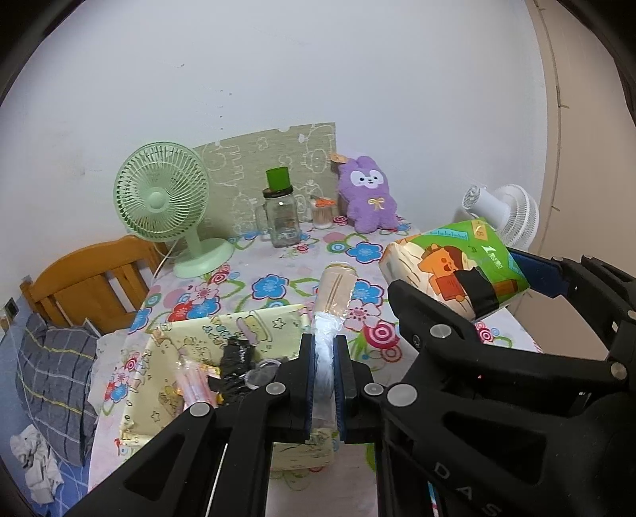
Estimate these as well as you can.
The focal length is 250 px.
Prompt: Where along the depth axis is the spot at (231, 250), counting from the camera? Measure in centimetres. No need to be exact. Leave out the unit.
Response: 60

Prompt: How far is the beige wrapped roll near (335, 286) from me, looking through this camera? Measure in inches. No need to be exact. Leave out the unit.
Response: 5

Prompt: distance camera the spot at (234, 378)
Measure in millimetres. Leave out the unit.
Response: 228

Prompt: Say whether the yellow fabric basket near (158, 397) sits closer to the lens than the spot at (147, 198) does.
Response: yes

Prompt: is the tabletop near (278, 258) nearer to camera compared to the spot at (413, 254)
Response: no

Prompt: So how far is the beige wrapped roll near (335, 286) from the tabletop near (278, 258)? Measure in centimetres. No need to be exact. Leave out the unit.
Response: 43

